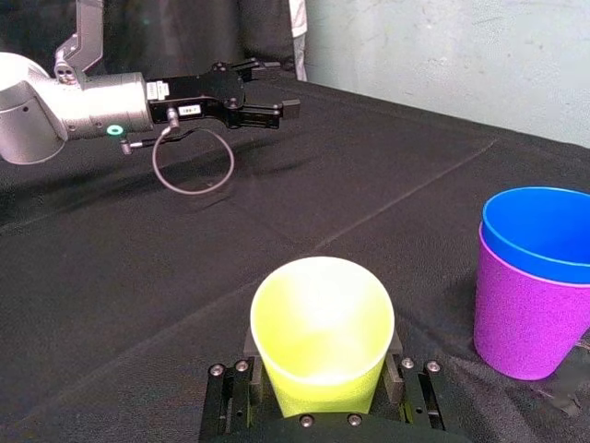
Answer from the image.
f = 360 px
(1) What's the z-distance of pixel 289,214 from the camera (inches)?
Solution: 14.4
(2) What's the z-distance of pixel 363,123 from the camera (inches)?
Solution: 21.7
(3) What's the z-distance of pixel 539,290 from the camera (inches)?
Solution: 6.2
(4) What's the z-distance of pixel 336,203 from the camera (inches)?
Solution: 14.7
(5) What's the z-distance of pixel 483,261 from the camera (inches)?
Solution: 7.2
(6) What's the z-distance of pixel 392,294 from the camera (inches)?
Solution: 10.4
